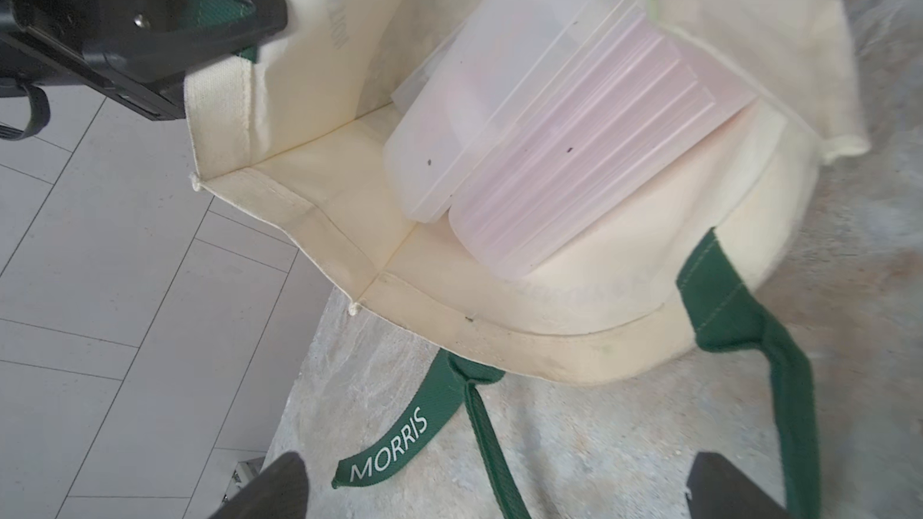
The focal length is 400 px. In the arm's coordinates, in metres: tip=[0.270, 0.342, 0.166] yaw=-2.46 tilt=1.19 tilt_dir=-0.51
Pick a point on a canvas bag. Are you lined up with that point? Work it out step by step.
Canvas bag: at (530, 346)
Spot straight below the gripper: (715, 491)
Error right in the picture ≈ -0.085 m
Error up in the picture ≈ 0.076 m
Picture right, in the arm's axes = (cos(yaw), sin(yaw)) = (cos(-2.46), sin(-2.46)) = (-0.777, -0.630)
Picture up, in the arm's axes = (-sin(yaw), cos(yaw)) = (0.630, -0.777)
Move = error right × picture right + error up × picture up = -0.085 × (-0.777, -0.630) + 0.076 × (0.630, -0.777) = (0.114, -0.006) m
Goal = tip + move = (0.270, 0.342) + (0.114, -0.006) = (0.384, 0.336) m
Distance to move = √(0.114² + (-0.006)²) = 0.114 m
Lined up (within 0.02 m)? 0.114 ≥ 0.02, so no
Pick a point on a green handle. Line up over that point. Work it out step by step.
Green handle: at (247, 52)
Spot straight below the gripper: (715, 491)
Error right in the picture ≈ -0.118 m
Error up in the picture ≈ 0.186 m
Picture right, in the arm's axes = (cos(yaw), sin(yaw)) = (cos(-2.46), sin(-2.46)) = (-0.777, -0.630)
Picture up, in the arm's axes = (-sin(yaw), cos(yaw)) = (0.630, -0.777)
Move = error right × picture right + error up × picture up = -0.118 × (-0.777, -0.630) + 0.186 × (0.630, -0.777) = (0.209, -0.070) m
Goal = tip + move = (0.270, 0.342) + (0.209, -0.070) = (0.479, 0.272) m
Distance to move = √(0.209² + (-0.070)²) = 0.220 m
Lined up already (within 0.02 m)? 0.220 ≥ 0.02, so no
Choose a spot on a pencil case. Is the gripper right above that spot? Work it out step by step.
Pencil case: at (591, 143)
Spot straight below the gripper: (715, 491)
Error right in the picture ≈ -0.003 m
Error up in the picture ≈ 0.161 m
Picture right, in the arm's axes = (cos(yaw), sin(yaw)) = (cos(-2.46), sin(-2.46)) = (-0.777, -0.630)
Picture up, in the arm's axes = (-sin(yaw), cos(yaw)) = (0.630, -0.777)
Move = error right × picture right + error up × picture up = -0.003 × (-0.777, -0.630) + 0.161 × (0.630, -0.777) = (0.104, -0.123) m
Goal = tip + move = (0.270, 0.342) + (0.104, -0.123) = (0.374, 0.219) m
Distance to move = √(0.104² + (-0.123)²) = 0.161 m
Lined up (within 0.02 m)? 0.161 ≥ 0.02, so no
